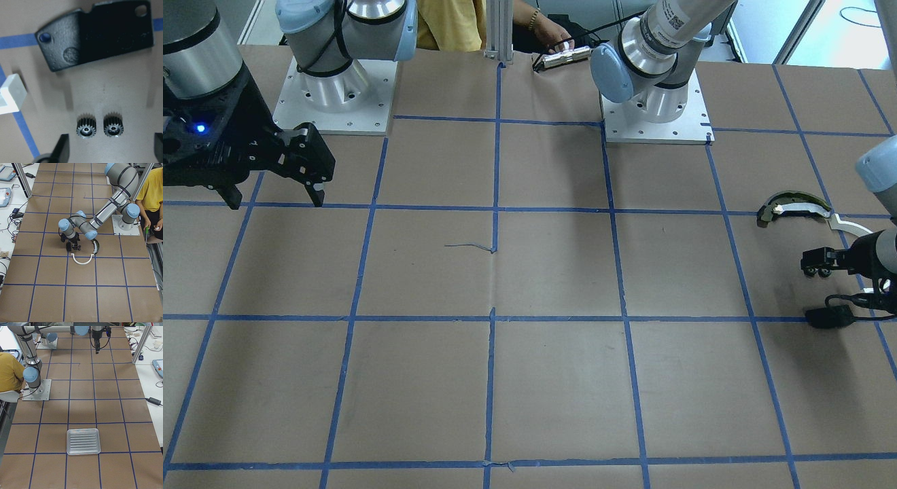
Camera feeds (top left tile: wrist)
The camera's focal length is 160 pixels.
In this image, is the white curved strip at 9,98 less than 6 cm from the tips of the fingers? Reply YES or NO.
NO

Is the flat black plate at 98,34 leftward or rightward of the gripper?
left

